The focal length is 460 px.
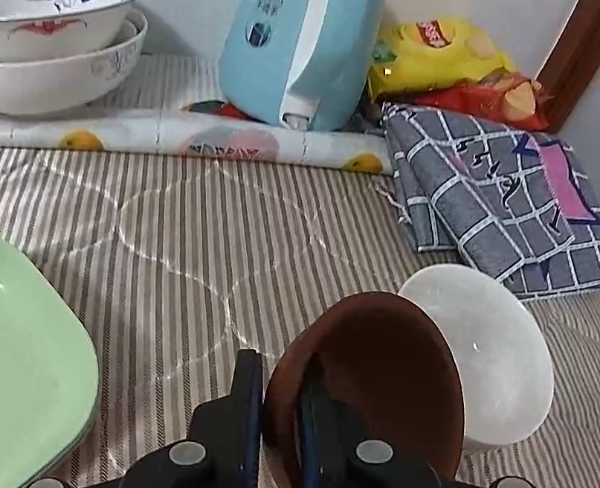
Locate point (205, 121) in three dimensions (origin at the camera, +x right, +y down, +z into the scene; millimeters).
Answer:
(-78, -102, 367)

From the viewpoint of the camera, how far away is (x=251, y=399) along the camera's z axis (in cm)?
9.6

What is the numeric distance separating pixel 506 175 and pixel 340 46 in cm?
21.4

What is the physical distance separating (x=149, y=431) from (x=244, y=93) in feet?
1.004

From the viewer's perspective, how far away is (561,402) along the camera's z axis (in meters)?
0.316

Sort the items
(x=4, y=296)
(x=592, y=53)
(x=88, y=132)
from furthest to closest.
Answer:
(x=592, y=53) → (x=88, y=132) → (x=4, y=296)

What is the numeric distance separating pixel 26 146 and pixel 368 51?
0.316 metres

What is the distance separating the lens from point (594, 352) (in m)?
0.370

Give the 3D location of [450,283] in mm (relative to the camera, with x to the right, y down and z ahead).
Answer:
(98, 25, 288)

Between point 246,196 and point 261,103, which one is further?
point 261,103

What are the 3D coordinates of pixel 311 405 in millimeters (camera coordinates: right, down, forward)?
(3, 34, 94)

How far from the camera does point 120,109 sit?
372 millimetres

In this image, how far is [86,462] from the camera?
19.9cm

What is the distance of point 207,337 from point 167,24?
372 millimetres

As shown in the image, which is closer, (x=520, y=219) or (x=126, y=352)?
(x=126, y=352)

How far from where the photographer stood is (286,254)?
334 mm

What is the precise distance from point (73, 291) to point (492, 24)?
1.963ft

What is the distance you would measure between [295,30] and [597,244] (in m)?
0.374

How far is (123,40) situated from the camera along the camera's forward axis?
366 mm

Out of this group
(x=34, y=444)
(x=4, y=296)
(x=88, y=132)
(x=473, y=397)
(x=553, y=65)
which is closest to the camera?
(x=34, y=444)

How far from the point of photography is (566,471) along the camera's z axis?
10.79 inches

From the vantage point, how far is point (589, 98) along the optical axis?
0.571 m

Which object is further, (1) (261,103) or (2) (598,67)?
(2) (598,67)
